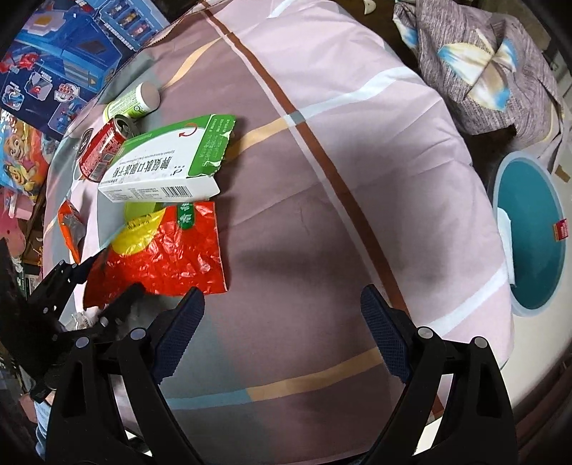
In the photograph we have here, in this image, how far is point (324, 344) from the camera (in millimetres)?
142

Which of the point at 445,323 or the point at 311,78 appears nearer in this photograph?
the point at 445,323

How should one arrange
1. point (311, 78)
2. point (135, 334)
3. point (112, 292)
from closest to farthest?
point (135, 334) < point (112, 292) < point (311, 78)

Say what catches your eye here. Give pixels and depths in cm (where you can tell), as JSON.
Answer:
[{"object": "bundled grey patterned cloth", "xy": [476, 68]}, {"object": "teal bin", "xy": [529, 236]}, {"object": "bag", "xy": [172, 250], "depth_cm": 15.6}]

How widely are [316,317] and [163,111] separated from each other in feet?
1.016

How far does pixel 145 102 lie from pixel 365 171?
0.957 feet

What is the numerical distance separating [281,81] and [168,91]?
0.626 ft

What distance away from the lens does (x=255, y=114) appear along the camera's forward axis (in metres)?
0.192

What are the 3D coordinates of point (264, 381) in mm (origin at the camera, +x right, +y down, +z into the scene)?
(-15, 122, 147)

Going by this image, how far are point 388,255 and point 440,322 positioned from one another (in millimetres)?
67

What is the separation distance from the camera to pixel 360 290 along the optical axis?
0.142m

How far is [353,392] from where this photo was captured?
127mm

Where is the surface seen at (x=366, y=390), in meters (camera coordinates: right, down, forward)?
(0.063, 0.121, 0.125)

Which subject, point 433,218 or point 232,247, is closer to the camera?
point 433,218

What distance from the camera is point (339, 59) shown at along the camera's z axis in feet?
0.544

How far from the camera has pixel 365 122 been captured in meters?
0.160

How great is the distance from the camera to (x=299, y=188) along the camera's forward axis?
16.6 cm

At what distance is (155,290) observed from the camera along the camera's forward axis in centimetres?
16.1
